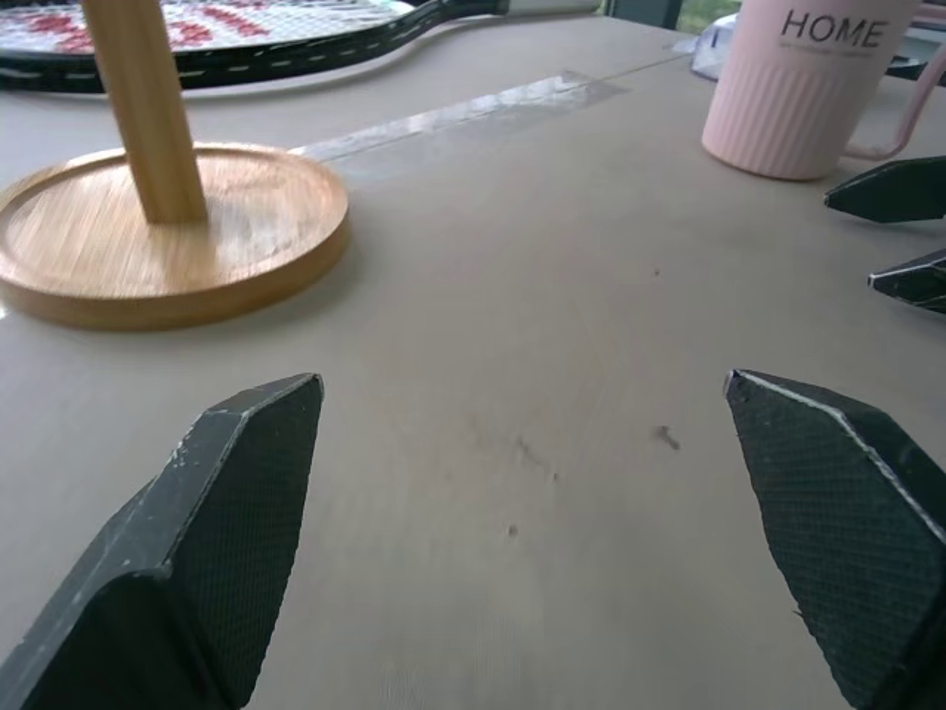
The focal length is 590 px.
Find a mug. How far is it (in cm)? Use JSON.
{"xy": [812, 80], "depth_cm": 27.5}
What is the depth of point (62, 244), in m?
0.194
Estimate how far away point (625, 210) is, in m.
0.271
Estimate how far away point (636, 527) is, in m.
0.137
